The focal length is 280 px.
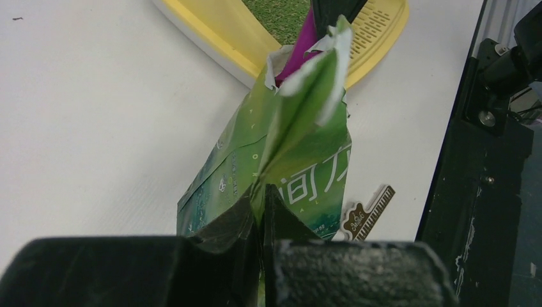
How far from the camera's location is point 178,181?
13.62 inches

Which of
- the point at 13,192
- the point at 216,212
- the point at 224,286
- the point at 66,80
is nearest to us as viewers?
the point at 224,286

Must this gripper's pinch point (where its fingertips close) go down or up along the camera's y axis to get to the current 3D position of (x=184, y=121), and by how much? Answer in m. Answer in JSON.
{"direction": "up", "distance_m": 0.064}

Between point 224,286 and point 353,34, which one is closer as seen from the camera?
point 224,286

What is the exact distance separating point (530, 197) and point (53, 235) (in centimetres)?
64.8

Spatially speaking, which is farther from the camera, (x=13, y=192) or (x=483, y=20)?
(x=483, y=20)

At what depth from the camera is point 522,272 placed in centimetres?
37.7

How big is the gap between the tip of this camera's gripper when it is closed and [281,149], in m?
0.024

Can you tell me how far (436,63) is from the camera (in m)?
0.486

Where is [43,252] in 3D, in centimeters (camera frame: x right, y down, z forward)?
(-2.8, 1.1, 3.3)

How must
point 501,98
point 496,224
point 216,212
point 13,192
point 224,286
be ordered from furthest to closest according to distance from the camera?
point 501,98 > point 496,224 > point 13,192 > point 216,212 > point 224,286

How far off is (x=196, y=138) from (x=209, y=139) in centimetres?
1.7

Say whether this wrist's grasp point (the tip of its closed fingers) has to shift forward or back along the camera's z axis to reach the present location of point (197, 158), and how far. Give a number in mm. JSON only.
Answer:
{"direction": "forward", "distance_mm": 210}

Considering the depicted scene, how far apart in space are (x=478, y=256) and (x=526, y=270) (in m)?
0.073

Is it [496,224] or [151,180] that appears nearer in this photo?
[151,180]

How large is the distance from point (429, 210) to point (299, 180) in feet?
0.994

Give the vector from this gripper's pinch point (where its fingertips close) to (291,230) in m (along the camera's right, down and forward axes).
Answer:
(0.010, 0.006, -0.066)

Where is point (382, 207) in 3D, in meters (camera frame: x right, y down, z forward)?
(0.147, 0.069, 0.376)

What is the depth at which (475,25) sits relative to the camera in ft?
1.759

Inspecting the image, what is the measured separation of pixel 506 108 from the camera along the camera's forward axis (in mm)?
466

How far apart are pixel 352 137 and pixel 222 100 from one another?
0.196m

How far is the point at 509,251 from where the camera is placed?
385mm

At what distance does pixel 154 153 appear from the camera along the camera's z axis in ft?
1.156

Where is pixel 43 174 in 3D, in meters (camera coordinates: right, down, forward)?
(-0.272, 0.021, 0.322)

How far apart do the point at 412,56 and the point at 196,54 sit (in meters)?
0.365

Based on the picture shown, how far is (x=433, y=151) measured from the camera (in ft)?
1.389

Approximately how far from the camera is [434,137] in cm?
43.2
